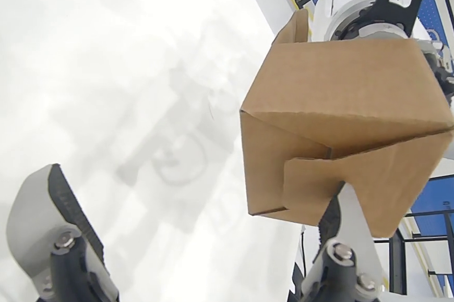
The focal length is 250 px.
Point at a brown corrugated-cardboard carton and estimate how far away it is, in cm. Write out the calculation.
Pixel: (361, 113)
Endpoints: (243, 102), (440, 157)
Size in pixels = √((440 − 243)² + (157 − 102)²) = 205 px
Physical size ≈ 8.2 cm
Depth = focal length × physical size / size in pixels = 250 × 8.2 / 205 = 10.0 cm
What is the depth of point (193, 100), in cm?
33.5
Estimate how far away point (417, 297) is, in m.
0.438
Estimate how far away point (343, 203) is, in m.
0.105
